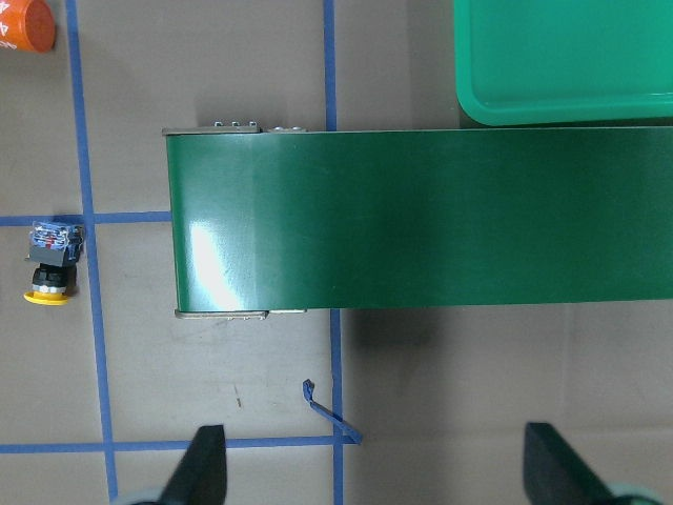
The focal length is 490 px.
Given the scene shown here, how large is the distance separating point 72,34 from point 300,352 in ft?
1.24

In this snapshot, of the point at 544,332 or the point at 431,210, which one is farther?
the point at 544,332

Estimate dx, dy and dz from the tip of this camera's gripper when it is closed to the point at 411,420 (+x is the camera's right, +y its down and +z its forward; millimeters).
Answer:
(62, 119, 351)

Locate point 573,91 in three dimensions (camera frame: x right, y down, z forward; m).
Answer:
(0.225, -0.156, 0.470)

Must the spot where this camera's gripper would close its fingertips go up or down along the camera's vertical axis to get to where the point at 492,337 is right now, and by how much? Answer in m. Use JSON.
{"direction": "down", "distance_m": 0.029}

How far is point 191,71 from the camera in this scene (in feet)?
1.51

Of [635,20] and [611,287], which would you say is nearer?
[611,287]

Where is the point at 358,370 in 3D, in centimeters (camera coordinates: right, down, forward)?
(1.8, 12.3, 50.2)

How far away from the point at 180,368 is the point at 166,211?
0.527 ft

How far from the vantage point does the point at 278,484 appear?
51.8cm

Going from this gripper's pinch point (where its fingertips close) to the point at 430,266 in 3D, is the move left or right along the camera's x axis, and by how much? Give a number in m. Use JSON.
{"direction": "right", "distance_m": 0.065}

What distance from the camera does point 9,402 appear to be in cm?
50.0

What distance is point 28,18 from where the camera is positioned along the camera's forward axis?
1.366 feet

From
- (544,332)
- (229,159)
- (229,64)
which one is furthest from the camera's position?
(544,332)

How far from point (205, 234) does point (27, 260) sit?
0.604 ft

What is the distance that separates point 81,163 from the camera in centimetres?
47.1

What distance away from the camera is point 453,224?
413mm

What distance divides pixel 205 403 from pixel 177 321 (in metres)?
0.09

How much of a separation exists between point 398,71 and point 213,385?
364 millimetres

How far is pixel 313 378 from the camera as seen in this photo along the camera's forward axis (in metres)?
0.50

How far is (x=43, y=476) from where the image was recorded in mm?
511

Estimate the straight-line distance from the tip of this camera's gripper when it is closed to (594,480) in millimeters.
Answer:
67

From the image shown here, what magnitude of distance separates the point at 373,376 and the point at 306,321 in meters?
0.09

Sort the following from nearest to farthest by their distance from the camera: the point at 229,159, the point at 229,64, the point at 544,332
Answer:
the point at 229,159 < the point at 229,64 < the point at 544,332

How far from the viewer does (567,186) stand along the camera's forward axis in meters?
0.41

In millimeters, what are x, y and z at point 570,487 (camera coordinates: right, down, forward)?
(55, 56, 115)
